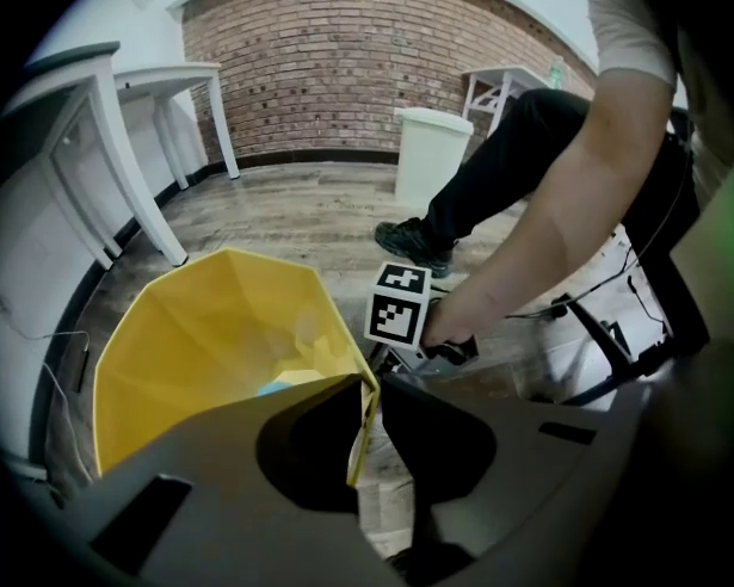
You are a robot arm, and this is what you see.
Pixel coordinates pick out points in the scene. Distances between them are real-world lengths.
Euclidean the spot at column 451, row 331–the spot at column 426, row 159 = 74.9 cm
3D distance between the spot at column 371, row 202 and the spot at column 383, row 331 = 74.0 cm
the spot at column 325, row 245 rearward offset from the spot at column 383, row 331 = 37.7 cm
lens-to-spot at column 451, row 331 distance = 20.0 cm
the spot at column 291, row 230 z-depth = 61.7 cm
